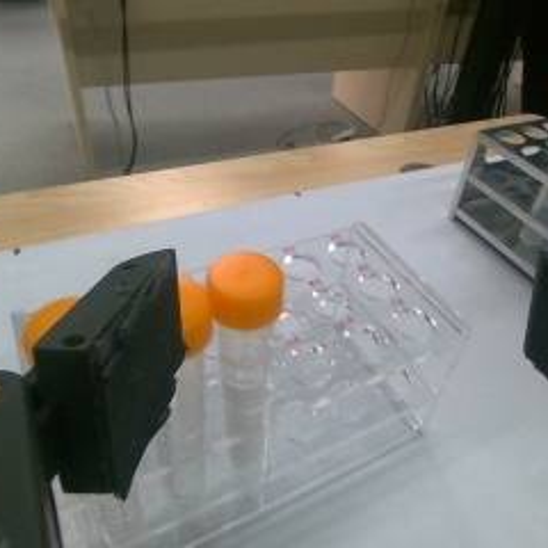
Question: How much is the width of the orange cap located at column 245, row 279? Use m.
Answer: 0.019

